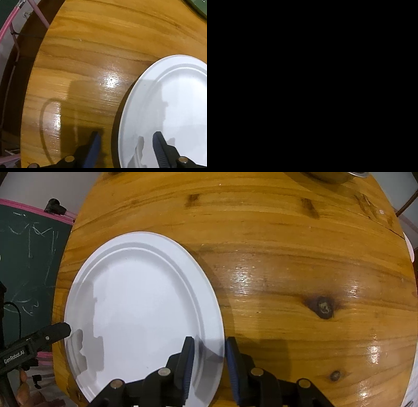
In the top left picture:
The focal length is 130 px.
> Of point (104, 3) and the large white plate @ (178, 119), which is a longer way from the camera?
Point (104, 3).
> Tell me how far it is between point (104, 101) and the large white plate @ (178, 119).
Roughly 10.2 cm.
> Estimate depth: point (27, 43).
Roughly 82.6 cm.
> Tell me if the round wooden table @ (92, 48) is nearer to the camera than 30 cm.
Yes.
